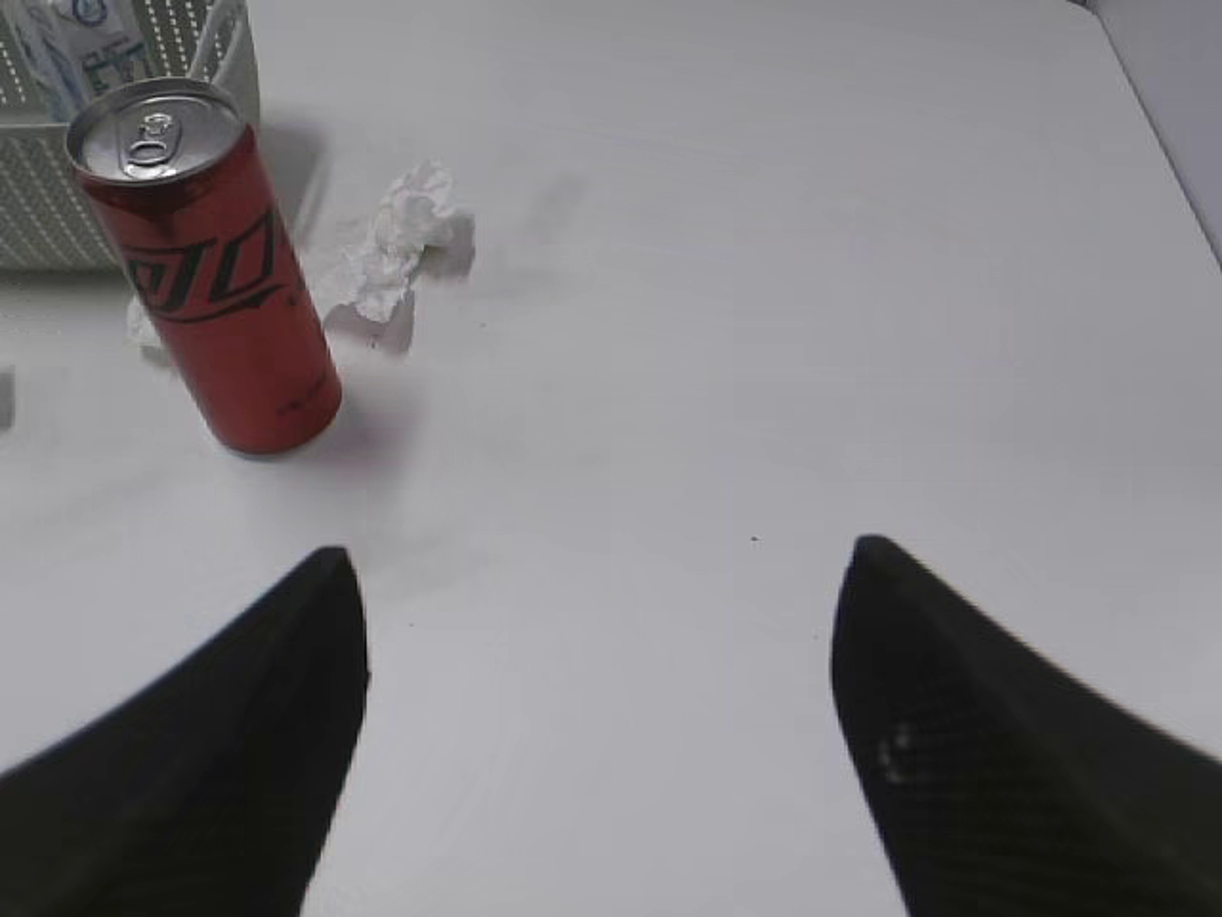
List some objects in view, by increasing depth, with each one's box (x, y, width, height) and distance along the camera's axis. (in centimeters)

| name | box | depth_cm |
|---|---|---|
| red soda can | [67, 78, 275, 375] | 28.2 |
| white plastic basket | [0, 0, 260, 271] | 41.1 |
| crumpled white tissue | [126, 160, 330, 190] | 43.3 |

